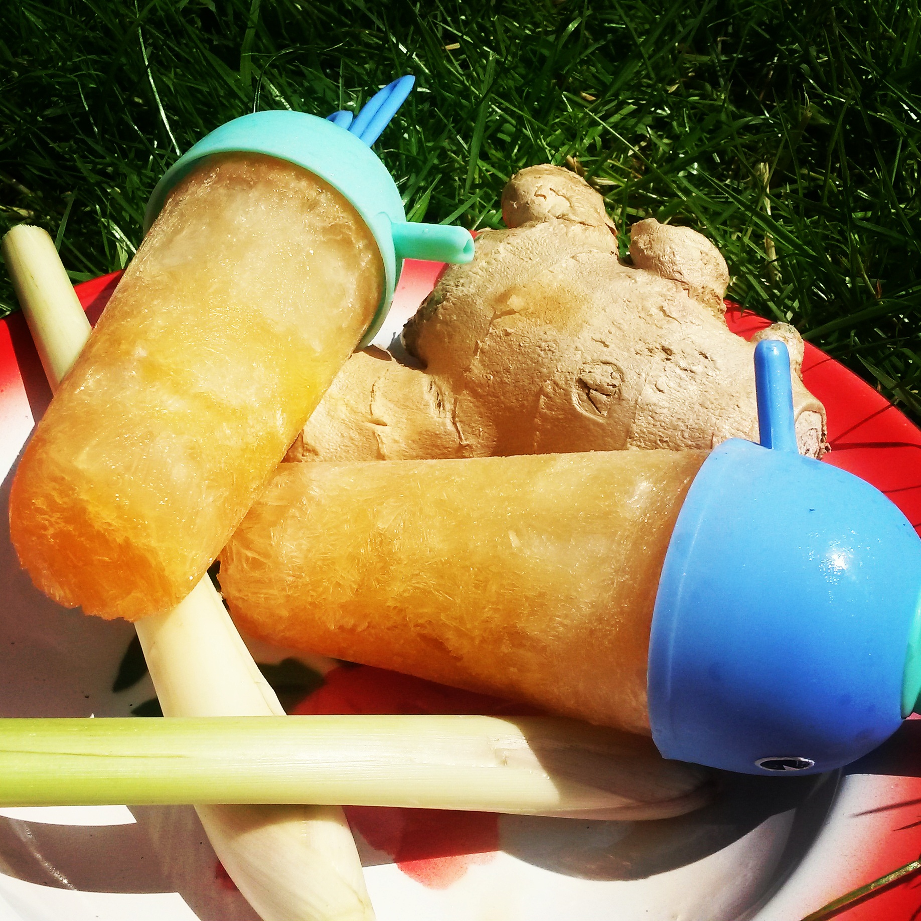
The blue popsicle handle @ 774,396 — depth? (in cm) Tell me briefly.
Maybe 26.2 centimeters.
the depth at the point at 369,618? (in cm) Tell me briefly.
27.4 centimeters from the camera.
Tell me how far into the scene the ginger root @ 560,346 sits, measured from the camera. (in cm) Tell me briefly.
Maybe 29.2 centimeters.
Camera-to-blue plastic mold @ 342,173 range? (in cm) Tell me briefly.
Approximately 28.7 centimeters.
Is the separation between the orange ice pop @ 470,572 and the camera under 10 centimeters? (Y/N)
N
